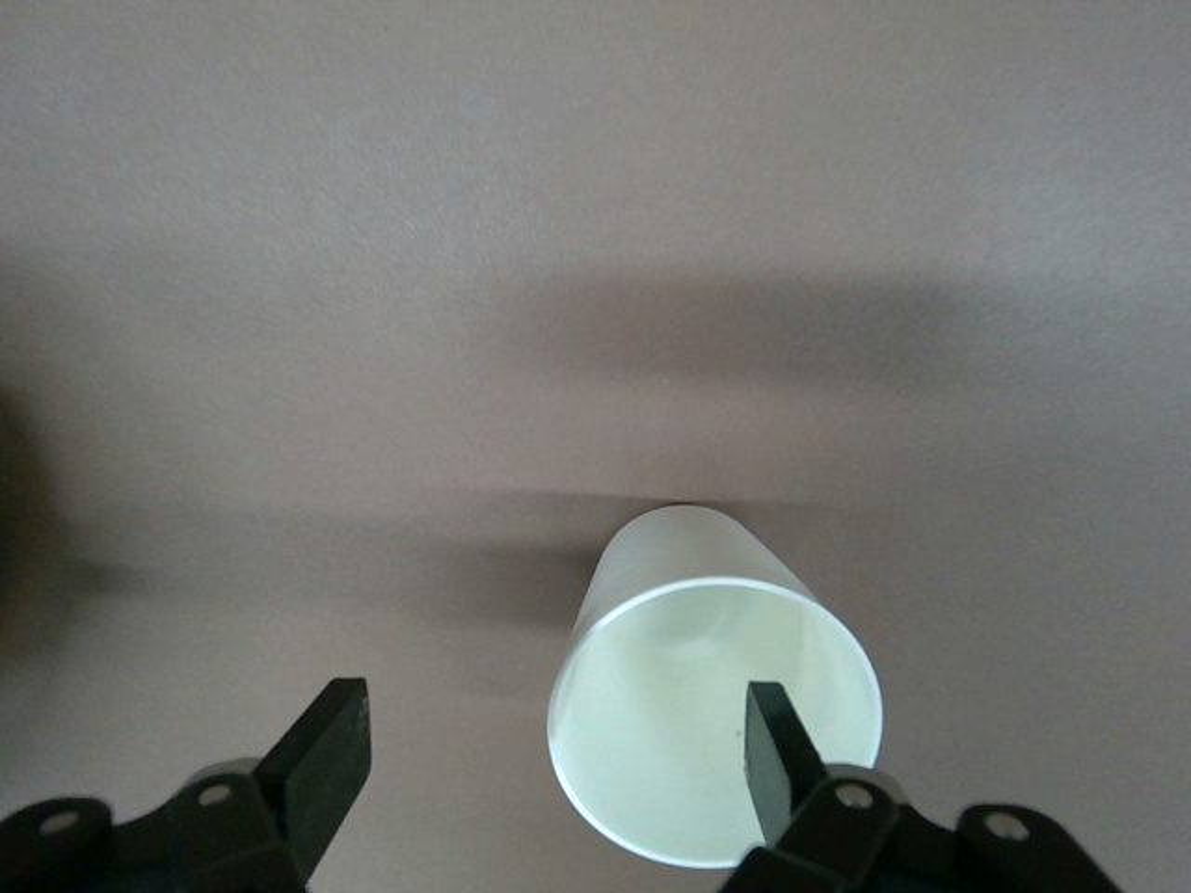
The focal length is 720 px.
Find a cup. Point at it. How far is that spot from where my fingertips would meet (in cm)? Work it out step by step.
Where the fingertips would meet: pixel (556, 727), depth ≈ 16.4 cm
Cup: pixel (693, 613), depth ≈ 24.6 cm
Forward = object depth - fingertip depth = 24.6 - 16.4 = 8.2 cm
Right of the fingertips ≈ 4.2 cm
Down from the fingertips ≈ -0.8 cm
Straight-line distance = √(forward² + right² + down²) = √(8.2² + 4.2² + (-0.8)²) = 9.2 cm
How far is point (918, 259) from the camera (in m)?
0.218
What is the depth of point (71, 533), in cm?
24.3
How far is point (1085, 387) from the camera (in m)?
0.227
